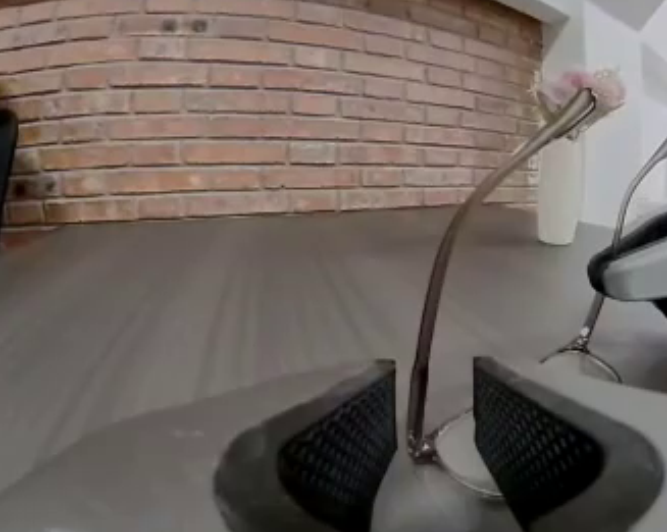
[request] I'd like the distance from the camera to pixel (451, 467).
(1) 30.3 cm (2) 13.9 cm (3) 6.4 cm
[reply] (2)
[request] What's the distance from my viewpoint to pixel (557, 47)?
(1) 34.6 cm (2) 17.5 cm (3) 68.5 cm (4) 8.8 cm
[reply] (3)
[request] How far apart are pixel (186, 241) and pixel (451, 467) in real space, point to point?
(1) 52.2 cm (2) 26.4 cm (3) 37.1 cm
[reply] (1)
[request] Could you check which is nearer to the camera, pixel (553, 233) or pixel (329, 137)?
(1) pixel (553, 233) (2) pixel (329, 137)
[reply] (1)
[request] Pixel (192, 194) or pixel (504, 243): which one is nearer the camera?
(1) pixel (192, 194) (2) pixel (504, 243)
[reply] (2)
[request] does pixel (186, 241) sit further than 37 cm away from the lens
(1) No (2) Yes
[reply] (2)
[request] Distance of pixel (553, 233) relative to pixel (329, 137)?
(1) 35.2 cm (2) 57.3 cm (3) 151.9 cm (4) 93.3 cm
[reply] (2)
